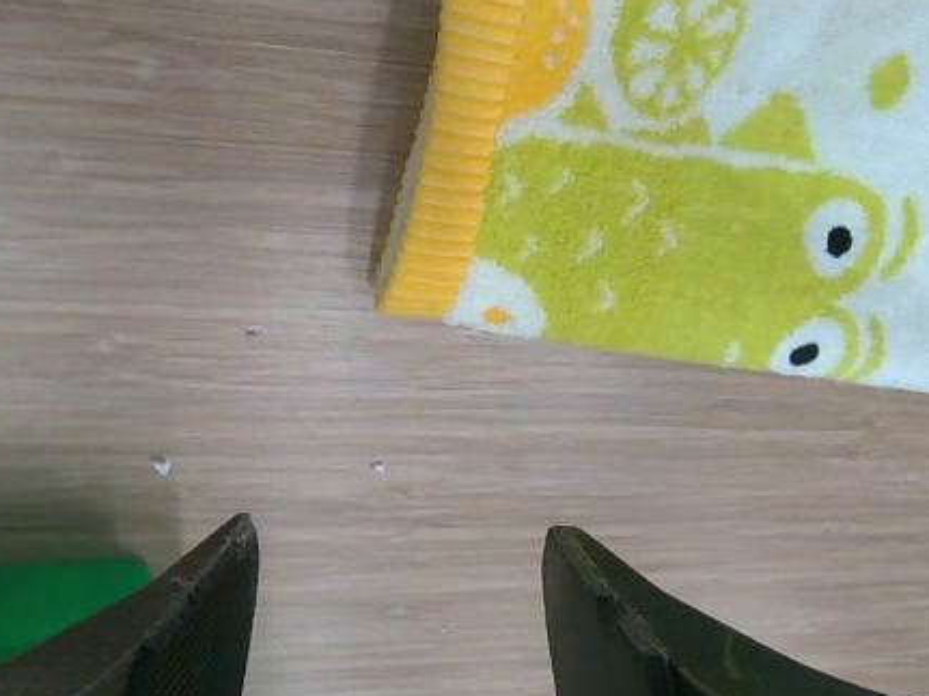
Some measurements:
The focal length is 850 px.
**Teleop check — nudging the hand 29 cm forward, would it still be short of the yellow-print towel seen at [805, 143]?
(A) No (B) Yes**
A

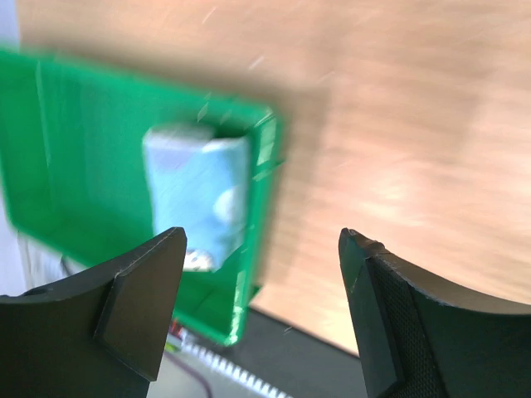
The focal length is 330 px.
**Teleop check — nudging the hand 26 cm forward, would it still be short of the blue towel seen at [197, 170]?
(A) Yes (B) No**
B

